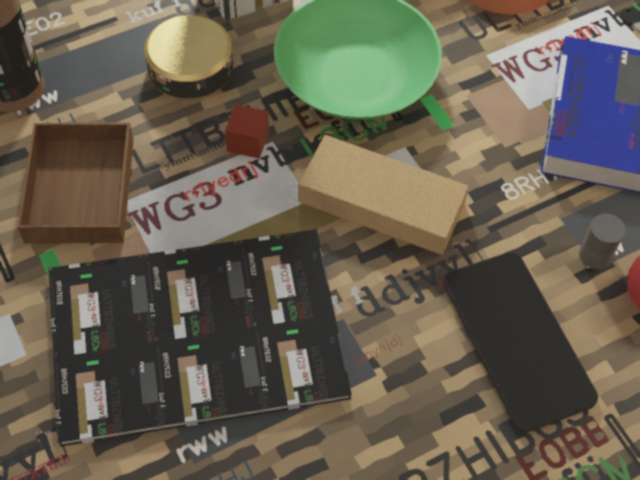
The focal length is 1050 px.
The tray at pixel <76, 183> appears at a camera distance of 97 cm.
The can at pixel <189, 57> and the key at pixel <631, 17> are 46 cm apart.
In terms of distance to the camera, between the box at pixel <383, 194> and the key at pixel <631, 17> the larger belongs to the key.
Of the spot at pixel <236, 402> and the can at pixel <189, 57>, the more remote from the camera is the can at pixel <189, 57>.
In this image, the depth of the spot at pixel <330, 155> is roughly 96 cm.
